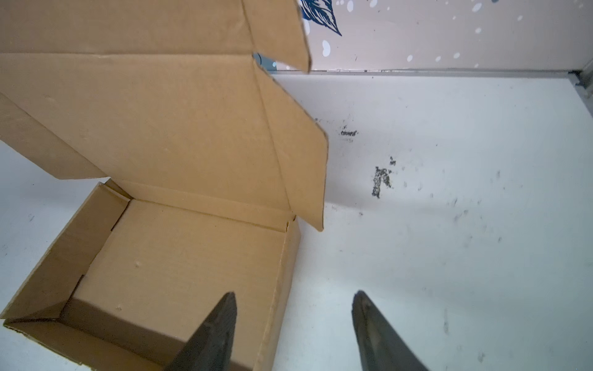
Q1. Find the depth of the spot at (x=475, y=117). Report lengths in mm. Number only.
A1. 324

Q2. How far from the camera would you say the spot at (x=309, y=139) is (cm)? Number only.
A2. 12

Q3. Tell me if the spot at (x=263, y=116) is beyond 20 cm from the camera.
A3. No

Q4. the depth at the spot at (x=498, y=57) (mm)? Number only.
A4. 371

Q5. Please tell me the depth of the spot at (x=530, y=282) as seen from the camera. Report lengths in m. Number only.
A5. 0.21

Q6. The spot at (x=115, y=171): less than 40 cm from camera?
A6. Yes

